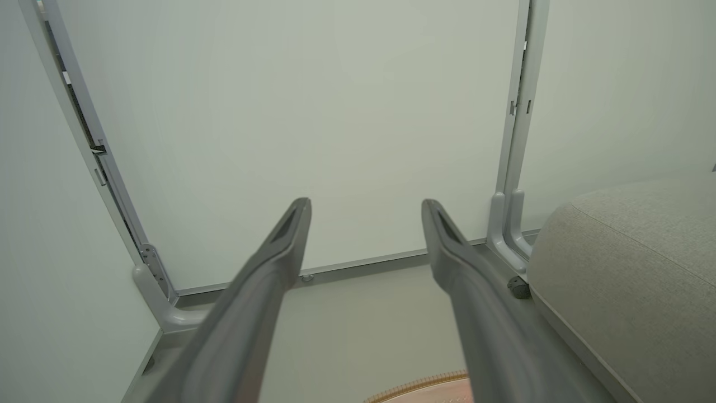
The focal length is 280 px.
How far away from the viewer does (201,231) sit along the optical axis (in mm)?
686

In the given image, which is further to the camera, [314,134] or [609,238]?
[314,134]

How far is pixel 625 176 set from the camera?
2.897 feet

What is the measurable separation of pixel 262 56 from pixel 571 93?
801mm

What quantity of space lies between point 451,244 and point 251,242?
72.0cm

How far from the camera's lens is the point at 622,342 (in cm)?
41.3

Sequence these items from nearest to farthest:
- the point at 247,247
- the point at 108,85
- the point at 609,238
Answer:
the point at 609,238 < the point at 108,85 < the point at 247,247

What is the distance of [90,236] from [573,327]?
2.969 ft

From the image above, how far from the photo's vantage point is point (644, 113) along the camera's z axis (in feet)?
2.621

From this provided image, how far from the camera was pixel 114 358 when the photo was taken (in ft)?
1.553

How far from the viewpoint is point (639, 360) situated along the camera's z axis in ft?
1.271

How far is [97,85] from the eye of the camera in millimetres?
522

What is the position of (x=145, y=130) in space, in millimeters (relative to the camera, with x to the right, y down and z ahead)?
(-454, -136, 573)

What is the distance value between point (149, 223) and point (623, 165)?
140.2 cm

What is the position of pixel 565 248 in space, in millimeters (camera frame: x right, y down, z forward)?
(405, 108, 523)

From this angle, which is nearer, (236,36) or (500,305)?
(500,305)

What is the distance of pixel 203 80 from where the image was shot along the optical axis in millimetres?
560

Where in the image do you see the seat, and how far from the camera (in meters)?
[631, 263], 0.410 meters
